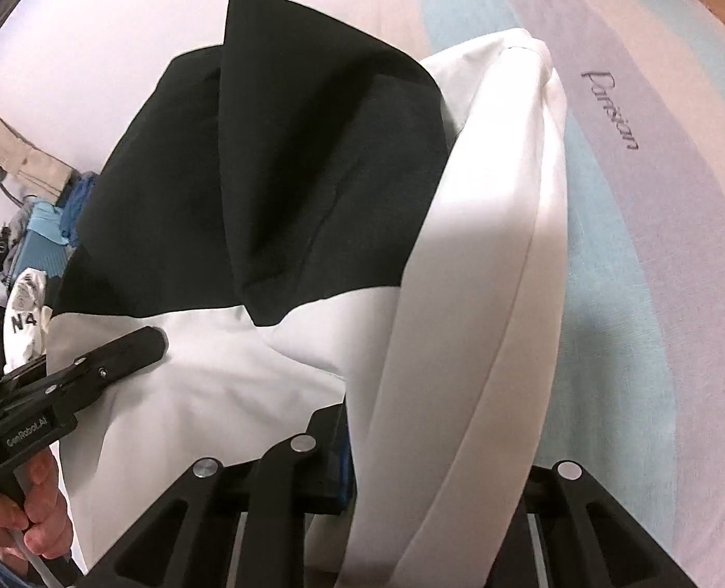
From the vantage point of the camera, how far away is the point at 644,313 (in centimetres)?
17.3

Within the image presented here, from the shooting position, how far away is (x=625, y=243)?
19.8 cm

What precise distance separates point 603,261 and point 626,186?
94 millimetres

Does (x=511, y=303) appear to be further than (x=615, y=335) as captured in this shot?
No

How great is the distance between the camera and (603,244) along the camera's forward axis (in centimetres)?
20.7

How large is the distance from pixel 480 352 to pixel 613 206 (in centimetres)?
26.1

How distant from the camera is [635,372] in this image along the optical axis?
0.528 feet

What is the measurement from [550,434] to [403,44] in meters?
0.540

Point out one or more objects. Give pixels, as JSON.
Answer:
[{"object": "striped bedsheet", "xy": [667, 278]}]

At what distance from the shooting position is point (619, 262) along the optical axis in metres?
0.196

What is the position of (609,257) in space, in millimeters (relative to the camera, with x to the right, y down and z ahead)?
(197, -32, 202)

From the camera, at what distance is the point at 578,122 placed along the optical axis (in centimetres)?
25.4

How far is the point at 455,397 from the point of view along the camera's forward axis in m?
0.064

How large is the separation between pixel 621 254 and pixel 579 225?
4.5cm

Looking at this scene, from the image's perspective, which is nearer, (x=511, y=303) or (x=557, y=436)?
(x=511, y=303)

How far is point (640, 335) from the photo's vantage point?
0.169 m

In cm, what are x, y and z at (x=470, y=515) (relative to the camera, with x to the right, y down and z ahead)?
(2.2, 4.7, 5.4)

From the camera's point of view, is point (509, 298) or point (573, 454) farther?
point (573, 454)
